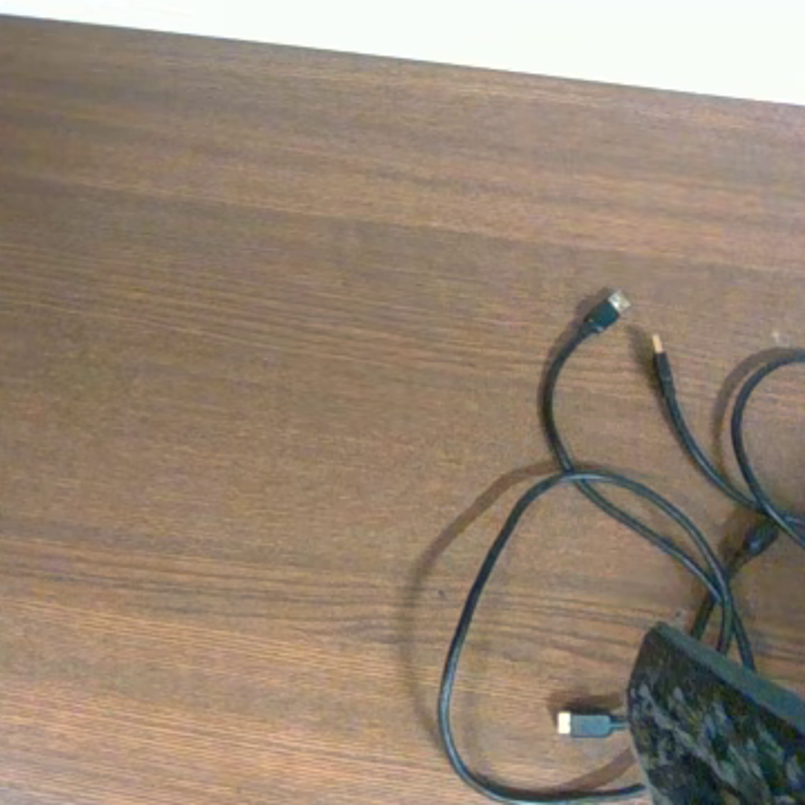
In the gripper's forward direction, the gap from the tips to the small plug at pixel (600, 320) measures 382 mm.
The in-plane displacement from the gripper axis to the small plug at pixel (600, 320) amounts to 200 mm to the right and 89 mm down.
